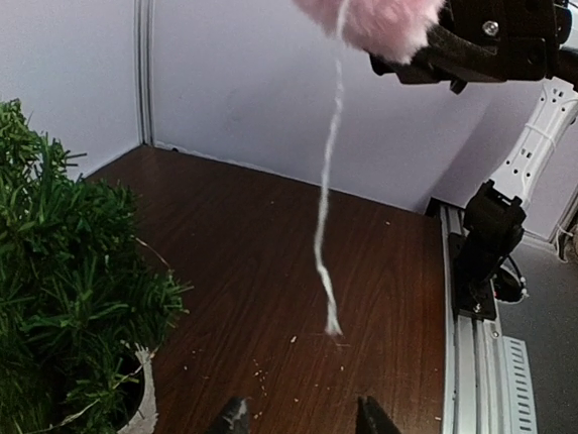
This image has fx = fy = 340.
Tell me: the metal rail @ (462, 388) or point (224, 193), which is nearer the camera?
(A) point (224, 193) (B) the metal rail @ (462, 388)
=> B
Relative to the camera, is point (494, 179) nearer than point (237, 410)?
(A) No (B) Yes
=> A
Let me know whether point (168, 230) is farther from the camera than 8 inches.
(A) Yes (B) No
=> A
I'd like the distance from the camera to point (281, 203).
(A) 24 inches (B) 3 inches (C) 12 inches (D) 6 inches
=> A
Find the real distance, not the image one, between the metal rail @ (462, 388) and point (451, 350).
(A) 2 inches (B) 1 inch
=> A
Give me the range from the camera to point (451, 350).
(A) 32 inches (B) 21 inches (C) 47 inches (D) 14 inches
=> D
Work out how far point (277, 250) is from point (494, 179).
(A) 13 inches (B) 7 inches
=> A
